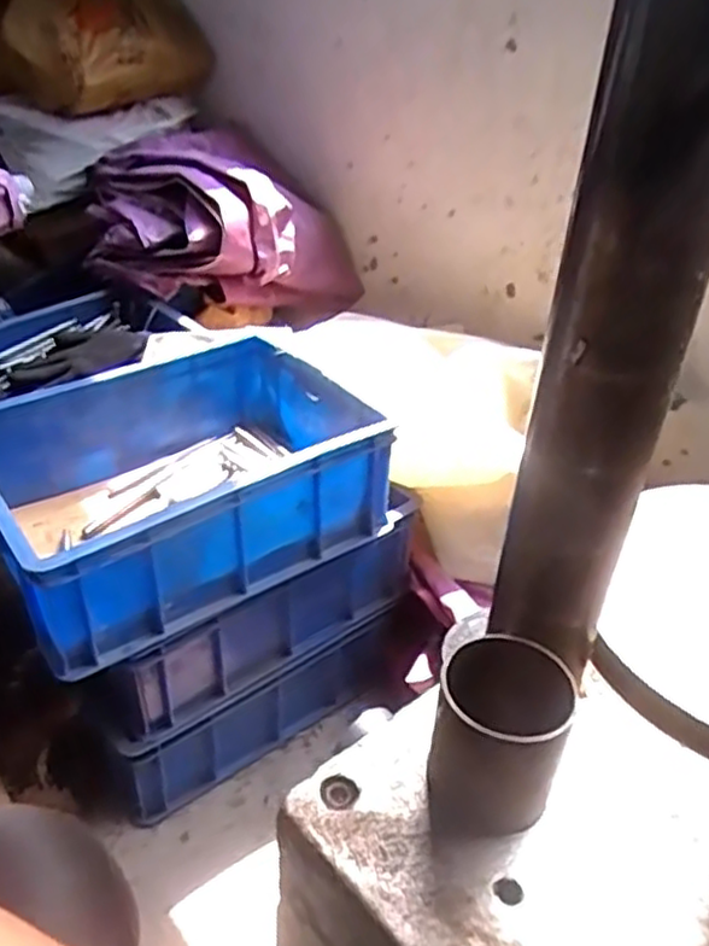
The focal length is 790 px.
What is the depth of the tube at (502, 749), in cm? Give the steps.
Edges: (514, 636), (482, 839)
True size ≈ 11.3 cm
Apparent size = √((514 − 482)² + (839 − 636)²) = 206 px
Distance from the camera = focal length × true size / apparent size = 790 × 11.3 / 206 = 43.3 cm
